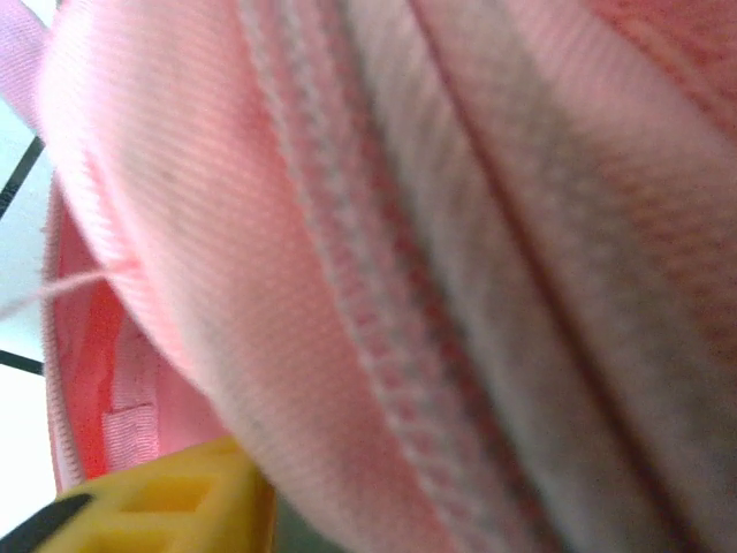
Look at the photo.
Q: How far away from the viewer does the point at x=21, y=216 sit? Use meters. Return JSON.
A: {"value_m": 0.149}
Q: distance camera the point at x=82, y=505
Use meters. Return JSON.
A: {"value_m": 0.062}
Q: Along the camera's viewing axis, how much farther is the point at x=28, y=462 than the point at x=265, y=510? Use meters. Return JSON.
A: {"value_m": 0.065}
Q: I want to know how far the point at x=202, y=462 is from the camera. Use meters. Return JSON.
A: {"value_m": 0.074}
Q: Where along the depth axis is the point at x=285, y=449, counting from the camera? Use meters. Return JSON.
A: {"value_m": 0.064}
